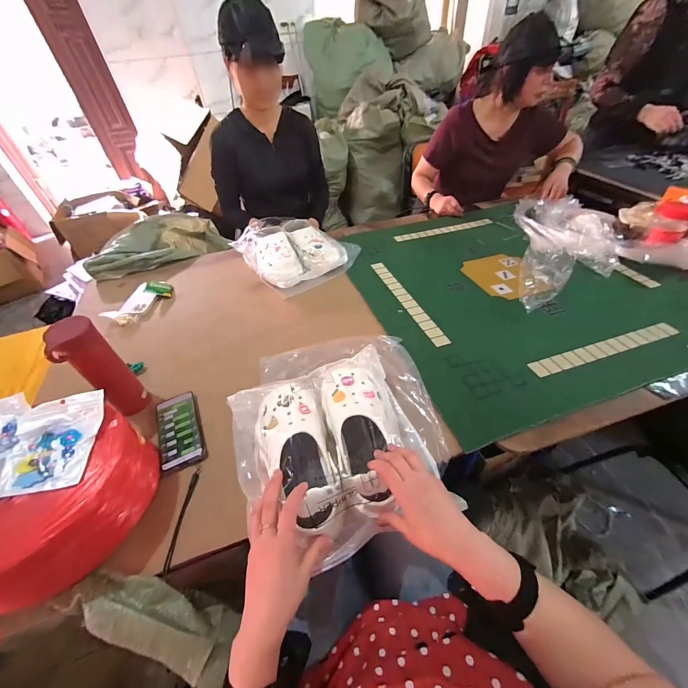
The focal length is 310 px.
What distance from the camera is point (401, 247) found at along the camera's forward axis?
1116 mm

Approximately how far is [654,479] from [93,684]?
1.742 meters

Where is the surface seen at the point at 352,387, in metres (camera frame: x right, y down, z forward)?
(0.016, 0.079, 0.560)

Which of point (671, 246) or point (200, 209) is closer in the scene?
point (671, 246)

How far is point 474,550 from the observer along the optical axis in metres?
0.363

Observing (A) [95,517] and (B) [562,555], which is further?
(B) [562,555]

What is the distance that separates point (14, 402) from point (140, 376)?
0.772ft

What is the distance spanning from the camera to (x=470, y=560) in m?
0.360

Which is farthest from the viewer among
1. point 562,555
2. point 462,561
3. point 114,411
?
point 562,555

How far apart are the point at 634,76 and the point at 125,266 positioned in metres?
2.301

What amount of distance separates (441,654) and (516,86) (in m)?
1.626

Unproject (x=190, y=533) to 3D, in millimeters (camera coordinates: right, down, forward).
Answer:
(-240, 296, 482)

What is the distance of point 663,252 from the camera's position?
39.52 inches

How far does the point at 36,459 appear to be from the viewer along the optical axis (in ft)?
1.421

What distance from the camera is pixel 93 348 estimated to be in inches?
21.16

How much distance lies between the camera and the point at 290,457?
45.5 centimetres

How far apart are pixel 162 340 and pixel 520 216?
1.370 meters

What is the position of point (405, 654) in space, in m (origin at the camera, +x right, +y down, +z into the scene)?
(0.075, 0.377, 0.374)

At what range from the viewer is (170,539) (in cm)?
47.9

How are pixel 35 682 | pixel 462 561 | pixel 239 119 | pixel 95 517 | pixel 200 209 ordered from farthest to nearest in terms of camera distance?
1. pixel 200 209
2. pixel 239 119
3. pixel 35 682
4. pixel 95 517
5. pixel 462 561

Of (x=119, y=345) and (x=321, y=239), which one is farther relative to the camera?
(x=321, y=239)

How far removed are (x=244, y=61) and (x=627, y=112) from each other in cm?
176.7

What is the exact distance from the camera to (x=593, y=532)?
1.082m
